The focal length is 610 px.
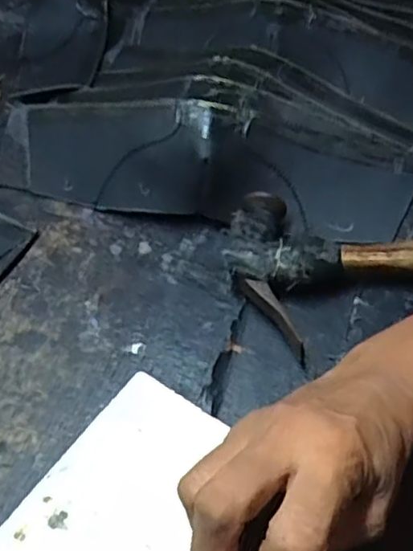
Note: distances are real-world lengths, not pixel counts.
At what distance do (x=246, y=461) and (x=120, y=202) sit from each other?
0.26 metres

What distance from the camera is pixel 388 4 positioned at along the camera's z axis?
61.8cm

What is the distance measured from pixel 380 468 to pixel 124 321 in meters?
0.20

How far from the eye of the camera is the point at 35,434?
355mm

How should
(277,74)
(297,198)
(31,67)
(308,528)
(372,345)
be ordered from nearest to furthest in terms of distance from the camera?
(308,528), (372,345), (297,198), (277,74), (31,67)

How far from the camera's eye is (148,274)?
1.398 ft

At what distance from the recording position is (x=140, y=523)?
0.30m

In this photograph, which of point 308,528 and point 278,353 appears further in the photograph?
point 278,353

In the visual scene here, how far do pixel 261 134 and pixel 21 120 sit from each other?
0.20m

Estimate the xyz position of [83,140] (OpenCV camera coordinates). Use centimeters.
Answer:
(-9.4, -10.4, 46.1)

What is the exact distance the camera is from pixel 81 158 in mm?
463

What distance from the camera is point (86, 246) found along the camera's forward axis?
0.44 meters

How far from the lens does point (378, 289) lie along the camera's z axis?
1.331 feet

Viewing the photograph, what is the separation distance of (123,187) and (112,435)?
193 millimetres

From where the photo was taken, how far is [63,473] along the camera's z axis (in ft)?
1.04

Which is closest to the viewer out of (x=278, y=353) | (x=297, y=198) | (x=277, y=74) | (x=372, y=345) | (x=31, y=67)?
(x=372, y=345)

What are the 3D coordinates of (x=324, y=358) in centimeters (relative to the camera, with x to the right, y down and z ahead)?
(7.2, 5.0, 37.9)

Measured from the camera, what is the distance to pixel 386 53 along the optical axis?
0.52 metres

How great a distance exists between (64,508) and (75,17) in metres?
0.48

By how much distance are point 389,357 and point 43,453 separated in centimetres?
19.4

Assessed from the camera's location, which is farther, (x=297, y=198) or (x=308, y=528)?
(x=297, y=198)

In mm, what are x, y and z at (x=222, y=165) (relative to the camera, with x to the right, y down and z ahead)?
(11, -78, 424)

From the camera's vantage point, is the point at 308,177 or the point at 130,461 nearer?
the point at 130,461
